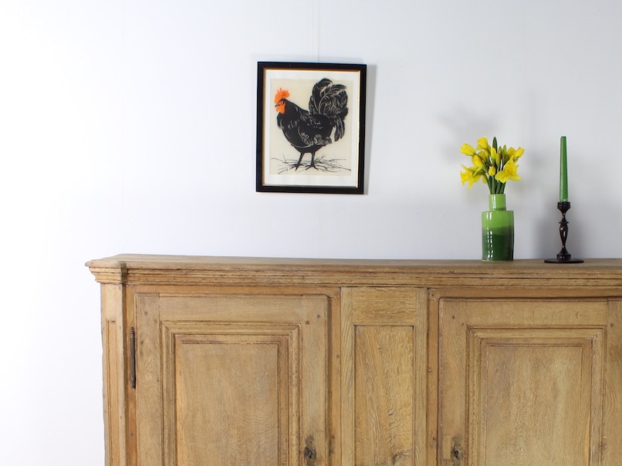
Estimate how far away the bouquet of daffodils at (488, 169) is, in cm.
270.1
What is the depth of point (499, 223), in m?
2.680
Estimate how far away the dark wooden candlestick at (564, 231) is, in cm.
269.7
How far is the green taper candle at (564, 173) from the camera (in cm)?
265.2
